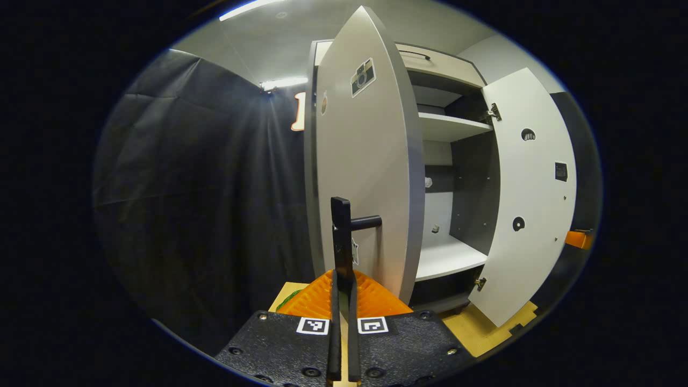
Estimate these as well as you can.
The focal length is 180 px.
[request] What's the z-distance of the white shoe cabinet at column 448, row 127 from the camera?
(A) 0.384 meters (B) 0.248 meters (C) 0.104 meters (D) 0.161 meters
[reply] A
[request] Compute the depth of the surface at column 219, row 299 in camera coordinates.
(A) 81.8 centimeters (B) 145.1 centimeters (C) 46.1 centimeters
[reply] C
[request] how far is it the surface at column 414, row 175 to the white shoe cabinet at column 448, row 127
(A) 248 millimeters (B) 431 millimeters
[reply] B
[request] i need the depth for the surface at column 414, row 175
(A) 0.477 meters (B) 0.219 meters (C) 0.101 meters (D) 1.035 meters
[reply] C
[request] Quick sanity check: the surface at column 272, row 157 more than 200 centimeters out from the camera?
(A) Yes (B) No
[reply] B
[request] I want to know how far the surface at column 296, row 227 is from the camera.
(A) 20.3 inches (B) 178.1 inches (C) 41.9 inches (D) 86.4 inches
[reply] C
